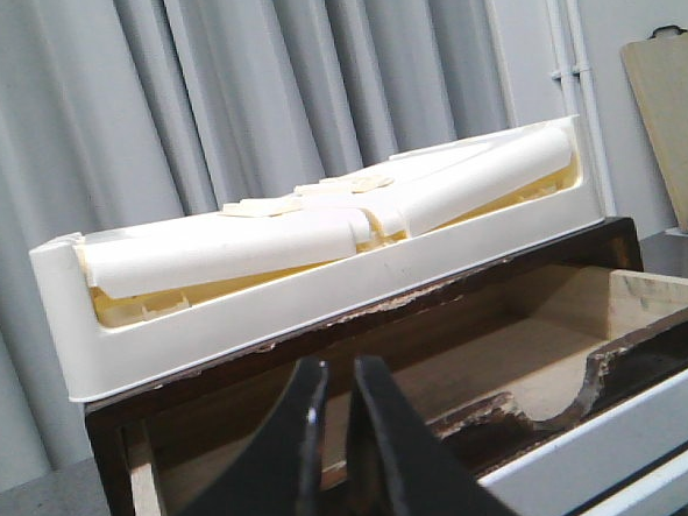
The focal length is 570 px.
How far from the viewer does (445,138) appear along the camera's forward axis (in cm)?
98.0

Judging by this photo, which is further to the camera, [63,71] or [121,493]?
[63,71]

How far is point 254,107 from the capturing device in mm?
814

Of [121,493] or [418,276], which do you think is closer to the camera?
[121,493]

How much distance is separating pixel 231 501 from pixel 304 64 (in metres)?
0.84

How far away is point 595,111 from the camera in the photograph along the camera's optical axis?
43.26 inches

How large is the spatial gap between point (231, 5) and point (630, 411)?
75.2 centimetres

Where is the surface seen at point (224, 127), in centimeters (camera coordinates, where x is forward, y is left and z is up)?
(79.4, 16.7, 18.2)

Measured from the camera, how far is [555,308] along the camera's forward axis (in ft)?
1.41

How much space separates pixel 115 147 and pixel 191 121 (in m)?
0.10

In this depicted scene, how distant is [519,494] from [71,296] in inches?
7.77

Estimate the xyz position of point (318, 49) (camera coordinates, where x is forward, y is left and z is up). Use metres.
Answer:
(0.844, 0.038, 0.310)

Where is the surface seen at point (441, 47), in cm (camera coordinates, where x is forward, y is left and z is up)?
(99.7, -17.1, 36.9)

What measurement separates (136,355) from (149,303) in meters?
0.03

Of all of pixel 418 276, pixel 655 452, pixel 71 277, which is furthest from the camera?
pixel 418 276

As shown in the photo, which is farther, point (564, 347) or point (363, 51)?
point (363, 51)

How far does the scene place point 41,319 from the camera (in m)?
0.72

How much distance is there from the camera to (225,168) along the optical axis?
786 mm

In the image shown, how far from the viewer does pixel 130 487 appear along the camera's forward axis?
253 millimetres

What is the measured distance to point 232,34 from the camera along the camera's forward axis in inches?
31.45

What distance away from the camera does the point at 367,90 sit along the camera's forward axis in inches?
35.20

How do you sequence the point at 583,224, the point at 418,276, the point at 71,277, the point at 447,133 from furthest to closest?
the point at 447,133, the point at 583,224, the point at 418,276, the point at 71,277

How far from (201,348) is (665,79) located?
1.17 m
